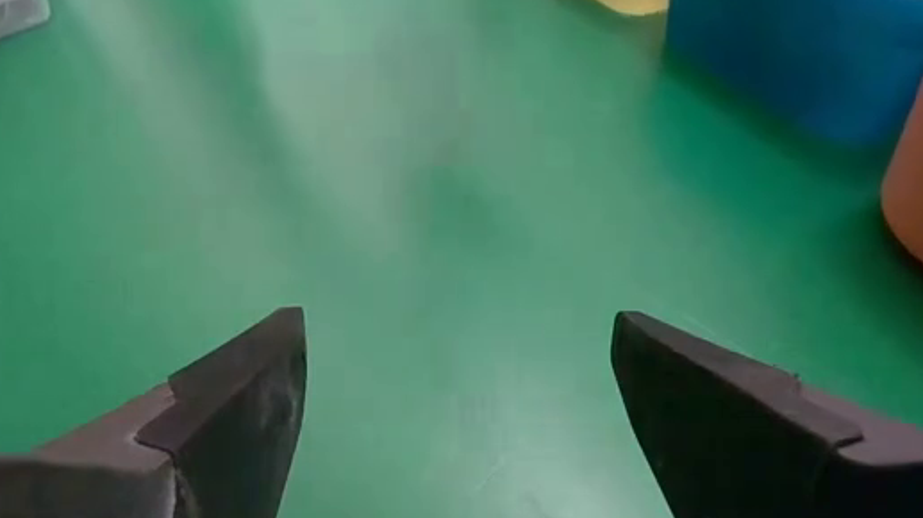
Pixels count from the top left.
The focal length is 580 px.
Could you tell me how far to the left or right the blue bin at (816, 40) is from the fingers? No need to be exact.
0.14 m right

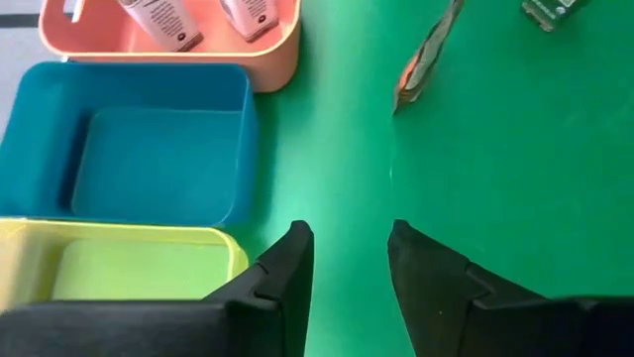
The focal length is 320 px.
Could you tell me how far to the left or right the yellow bin at (69, 261) is from the fingers? No need to be exact.
0.23 m left

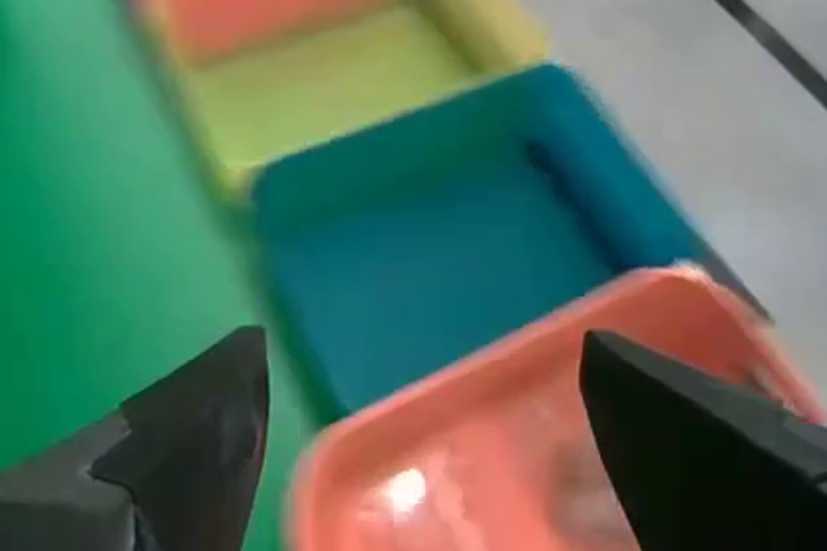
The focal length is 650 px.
Could you tell me how far to the left or right the orange bin at (452, 488) is from the fingers? No need to be exact.
0.03 m right

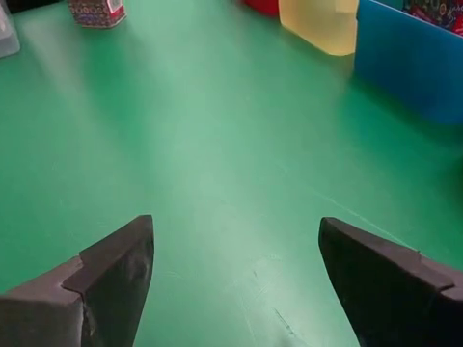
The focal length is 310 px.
Could you tell me how far to the left or right the blue bin at (427, 66) is from the fingers? No need to be exact.
0.15 m right

